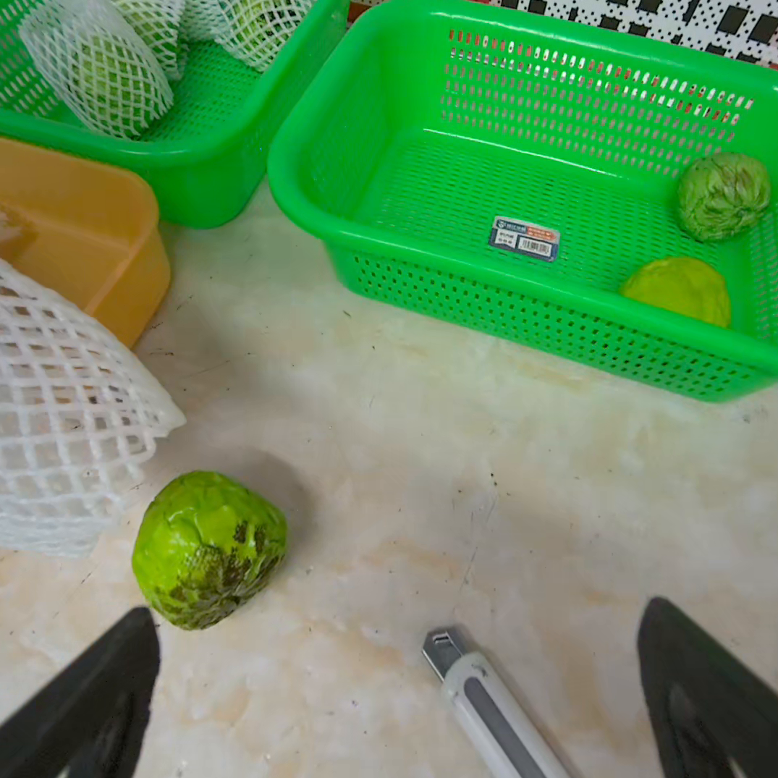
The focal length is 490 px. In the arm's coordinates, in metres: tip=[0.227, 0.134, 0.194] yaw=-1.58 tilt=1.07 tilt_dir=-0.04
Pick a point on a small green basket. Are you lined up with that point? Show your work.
Small green basket: at (472, 113)
Spot straight below the gripper: (371, 691)
Error right in the image: about 0.080 m
Error up in the image: about 0.416 m
Image right, in the arm's axes = (cos(yaw), sin(yaw)) = (cos(-1.58), sin(-1.58)) = (-0.009, -1.000)
Image up, in the arm's axes = (-sin(yaw), cos(yaw)) = (1.000, -0.009)
Move = error right * image right + error up * image up = 0.080 * (-0.009, -1.000) + 0.416 * (1.000, -0.009) = (0.415, -0.084) m
Target = tip + move = (0.227, 0.134) + (0.415, -0.084) = (0.642, 0.050) m
Distance to move = sqrt(0.415^2 + (-0.084)^2) = 0.423 m
Lined up (within 0.02 m)? 0.423 >= 0.02, so no
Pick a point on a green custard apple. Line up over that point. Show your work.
Green custard apple: at (212, 536)
Spot straight below the gripper: (371, 691)
Error right in the image: about -0.074 m
Error up in the image: about 0.051 m
Image right, in the arm's axes = (cos(yaw), sin(yaw)) = (cos(-1.58), sin(-1.58)) = (-0.009, -1.000)
Image up, in the arm's axes = (-sin(yaw), cos(yaw)) = (1.000, -0.009)
Move = error right * image right + error up * image up = -0.074 * (-0.009, -1.000) + 0.051 * (1.000, -0.009) = (0.052, 0.074) m
Target = tip + move = (0.227, 0.134) + (0.052, 0.074) = (0.279, 0.208) m
Distance to move = sqrt(0.052^2 + 0.074^2) = 0.090 m
Lined up before the move (within 0.02 m)? 0.090 >= 0.02, so no
